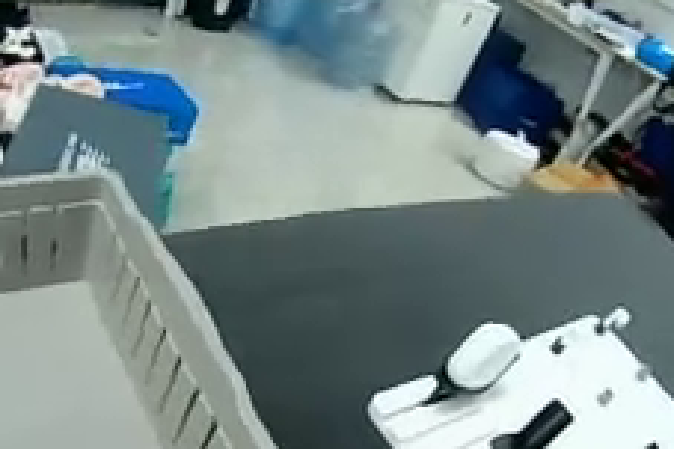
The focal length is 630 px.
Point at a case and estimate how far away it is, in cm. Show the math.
Position in the image: (482, 355)
Edge pixels: (453, 387), (512, 328)
Span in the image = √((512 − 453)² + (387 − 328)²) = 83 px
Actual span ≈ 5.4 cm
Distance = focal length × actual span / span in the image = 630 × 5.4 / 83 = 41.0 cm
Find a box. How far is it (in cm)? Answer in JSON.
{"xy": [197, 426], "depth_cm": 30.3}
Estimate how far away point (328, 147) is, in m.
2.38
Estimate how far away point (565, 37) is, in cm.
308.5
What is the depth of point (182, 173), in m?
1.94
